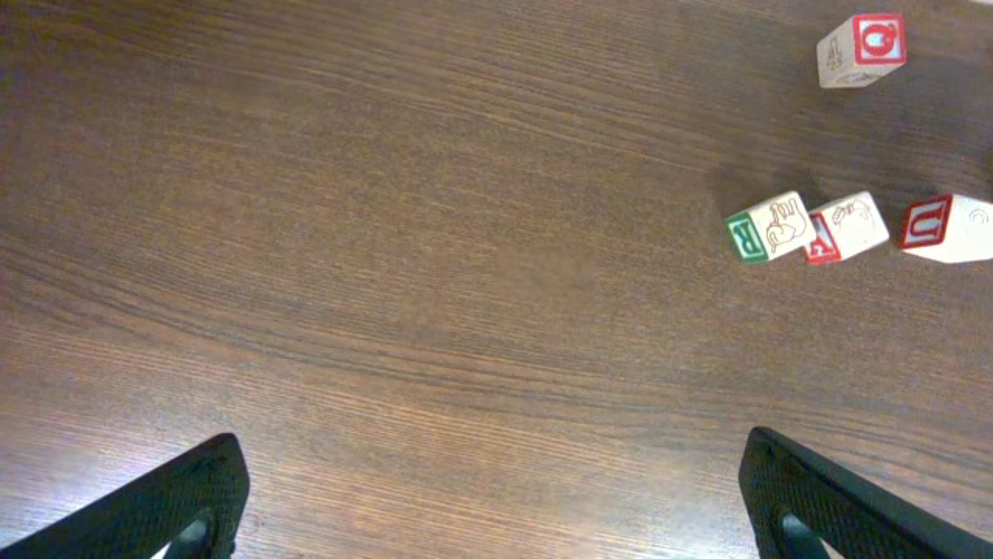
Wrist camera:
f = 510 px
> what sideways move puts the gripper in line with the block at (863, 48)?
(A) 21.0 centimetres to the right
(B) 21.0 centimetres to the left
(A) 21.0 centimetres to the right
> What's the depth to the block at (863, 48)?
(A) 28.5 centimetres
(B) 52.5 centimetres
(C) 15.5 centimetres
(A) 28.5 centimetres
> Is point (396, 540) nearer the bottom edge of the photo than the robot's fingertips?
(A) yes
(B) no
(A) yes
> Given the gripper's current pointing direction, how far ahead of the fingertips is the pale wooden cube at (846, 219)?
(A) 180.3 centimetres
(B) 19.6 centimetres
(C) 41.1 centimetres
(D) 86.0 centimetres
(B) 19.6 centimetres
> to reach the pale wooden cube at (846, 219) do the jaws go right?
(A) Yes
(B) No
(A) Yes
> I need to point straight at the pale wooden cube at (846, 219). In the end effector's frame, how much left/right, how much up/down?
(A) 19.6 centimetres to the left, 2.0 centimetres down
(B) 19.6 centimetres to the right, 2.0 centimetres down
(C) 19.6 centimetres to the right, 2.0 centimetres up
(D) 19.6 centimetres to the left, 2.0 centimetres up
(B) 19.6 centimetres to the right, 2.0 centimetres down
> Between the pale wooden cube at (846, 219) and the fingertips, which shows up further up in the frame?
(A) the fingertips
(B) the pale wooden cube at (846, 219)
(B) the pale wooden cube at (846, 219)
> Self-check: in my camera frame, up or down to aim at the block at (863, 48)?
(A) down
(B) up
(B) up
